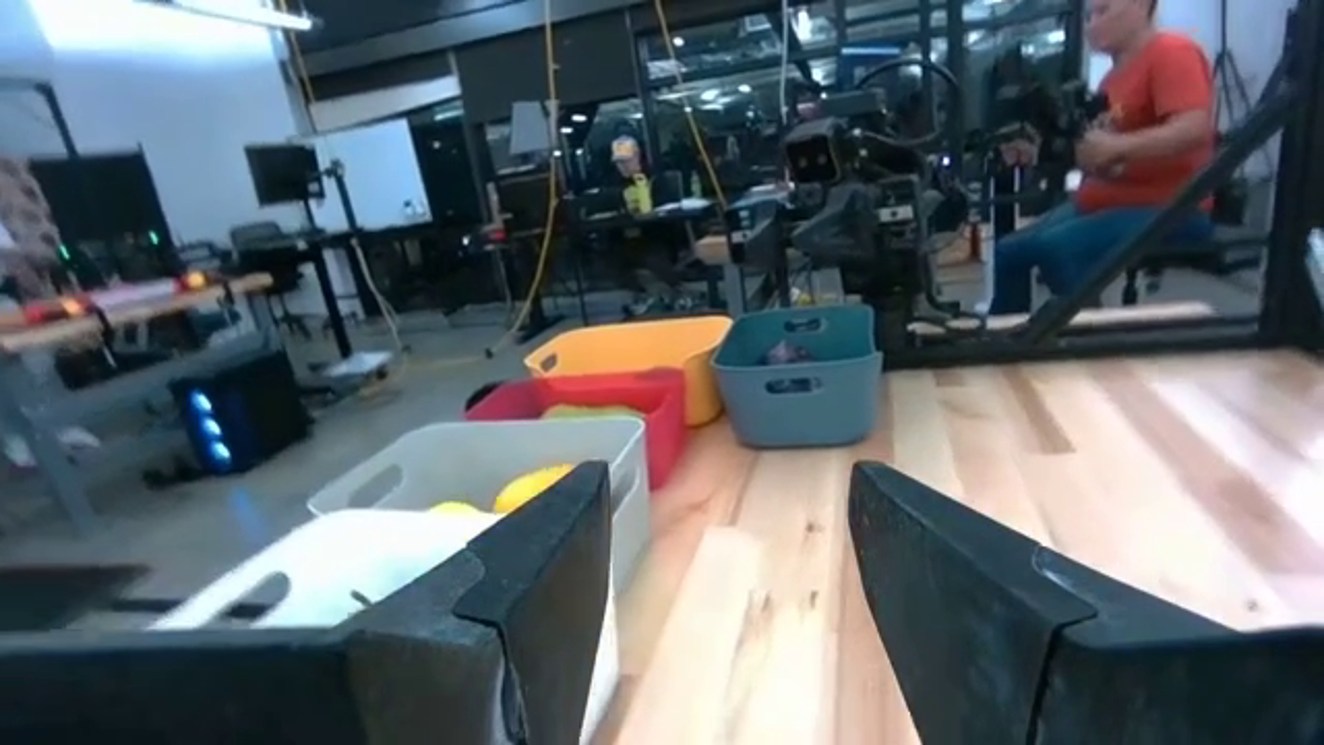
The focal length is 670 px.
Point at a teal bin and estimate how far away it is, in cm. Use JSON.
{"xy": [801, 404], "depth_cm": 55.6}
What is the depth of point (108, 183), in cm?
292.4
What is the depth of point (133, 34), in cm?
389.6
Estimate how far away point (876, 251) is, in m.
0.56
